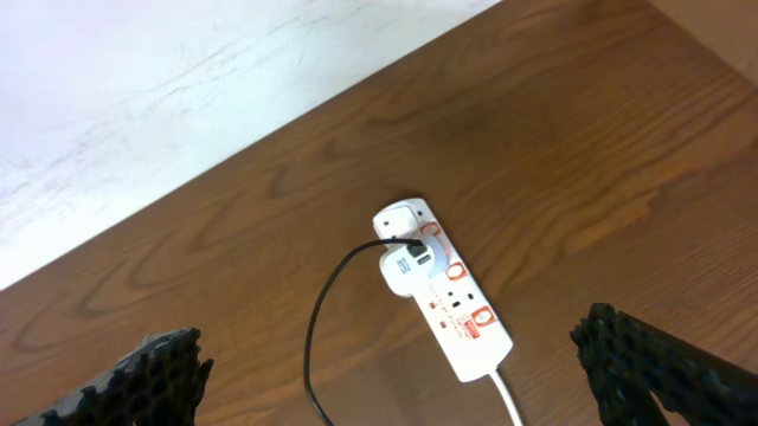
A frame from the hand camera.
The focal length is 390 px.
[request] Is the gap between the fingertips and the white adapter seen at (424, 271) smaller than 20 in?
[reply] yes
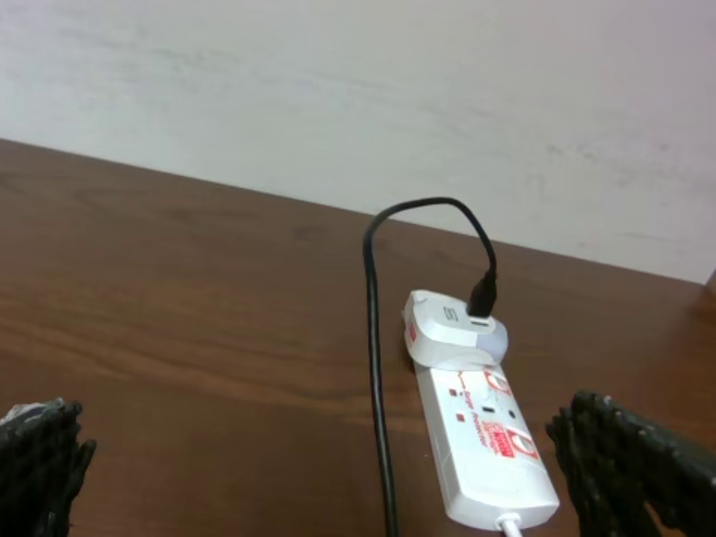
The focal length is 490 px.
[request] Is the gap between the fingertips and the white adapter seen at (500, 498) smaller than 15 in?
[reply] yes
